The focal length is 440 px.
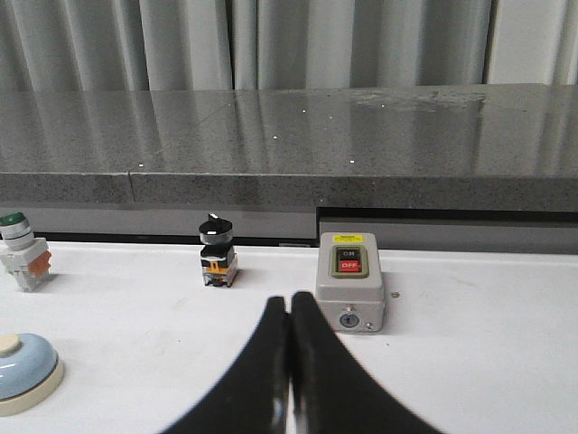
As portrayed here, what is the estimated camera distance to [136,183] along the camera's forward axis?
53.1 centimetres

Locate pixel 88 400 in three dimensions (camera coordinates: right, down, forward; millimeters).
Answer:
(-150, 147, 341)

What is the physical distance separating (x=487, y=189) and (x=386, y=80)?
699mm

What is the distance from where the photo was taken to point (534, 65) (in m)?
0.992

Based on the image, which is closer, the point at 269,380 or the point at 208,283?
the point at 269,380

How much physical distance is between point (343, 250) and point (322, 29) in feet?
2.588

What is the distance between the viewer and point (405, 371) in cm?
35.4

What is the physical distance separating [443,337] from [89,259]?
1.326 feet

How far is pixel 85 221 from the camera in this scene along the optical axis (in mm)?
577

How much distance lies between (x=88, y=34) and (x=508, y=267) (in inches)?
42.98

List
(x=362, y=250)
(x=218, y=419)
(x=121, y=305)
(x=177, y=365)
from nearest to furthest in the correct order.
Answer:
1. (x=218, y=419)
2. (x=177, y=365)
3. (x=362, y=250)
4. (x=121, y=305)

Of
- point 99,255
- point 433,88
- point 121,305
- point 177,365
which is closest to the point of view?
point 177,365

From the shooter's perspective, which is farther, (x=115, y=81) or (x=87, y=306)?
(x=115, y=81)

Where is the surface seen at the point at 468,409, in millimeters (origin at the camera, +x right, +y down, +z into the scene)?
(129, 144, 319)

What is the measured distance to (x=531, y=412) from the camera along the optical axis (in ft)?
1.028

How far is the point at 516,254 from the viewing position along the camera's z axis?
0.508 m

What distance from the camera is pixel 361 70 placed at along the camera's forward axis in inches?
42.94

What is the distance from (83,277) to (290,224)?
24.3 centimetres

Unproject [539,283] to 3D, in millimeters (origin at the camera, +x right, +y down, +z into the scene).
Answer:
(258, 78, 457)

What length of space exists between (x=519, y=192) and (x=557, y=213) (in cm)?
5.9

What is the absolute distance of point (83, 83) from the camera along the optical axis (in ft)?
3.826

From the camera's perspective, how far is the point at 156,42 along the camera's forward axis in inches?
42.88

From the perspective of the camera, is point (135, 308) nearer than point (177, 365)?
No
